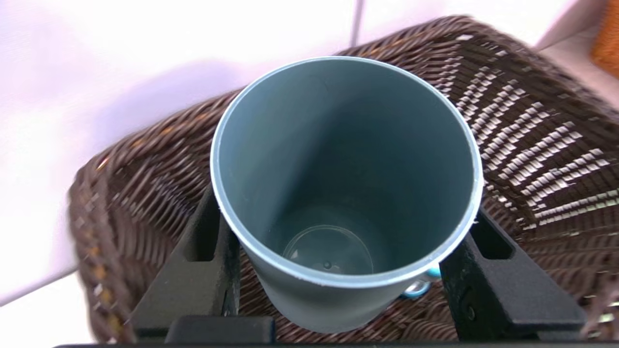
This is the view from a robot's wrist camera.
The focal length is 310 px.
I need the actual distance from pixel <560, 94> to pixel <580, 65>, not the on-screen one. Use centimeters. about 25.9 cm
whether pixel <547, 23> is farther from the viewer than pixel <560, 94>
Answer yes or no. yes
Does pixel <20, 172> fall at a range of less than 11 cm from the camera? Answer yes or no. no
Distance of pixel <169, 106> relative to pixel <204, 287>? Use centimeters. about 12.8 cm
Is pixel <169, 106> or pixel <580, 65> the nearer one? pixel <169, 106>
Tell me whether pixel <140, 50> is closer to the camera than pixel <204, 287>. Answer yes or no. no
